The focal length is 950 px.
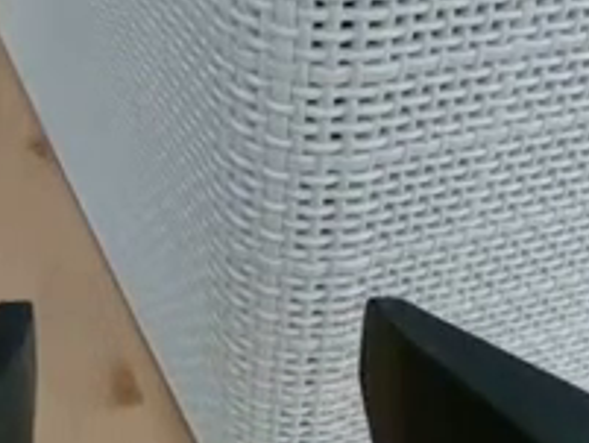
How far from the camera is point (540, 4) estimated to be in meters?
0.182

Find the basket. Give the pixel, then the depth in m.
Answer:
(517, 16), 0.181 m

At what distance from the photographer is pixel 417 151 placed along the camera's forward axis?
0.628ft

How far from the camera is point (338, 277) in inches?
8.01

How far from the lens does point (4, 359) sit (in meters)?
0.085

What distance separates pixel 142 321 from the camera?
0.305 metres

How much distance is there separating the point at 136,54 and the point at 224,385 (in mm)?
85

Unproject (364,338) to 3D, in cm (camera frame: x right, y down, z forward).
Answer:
(0.7, 1.3, 11.0)

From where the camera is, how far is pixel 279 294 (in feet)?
0.665

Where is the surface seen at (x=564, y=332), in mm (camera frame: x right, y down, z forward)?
(66, 28, 253)

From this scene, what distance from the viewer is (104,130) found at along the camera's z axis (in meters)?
0.290

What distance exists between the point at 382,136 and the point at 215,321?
0.067 meters

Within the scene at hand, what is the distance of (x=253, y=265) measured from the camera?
20.0 centimetres

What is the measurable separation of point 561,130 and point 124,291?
166 millimetres
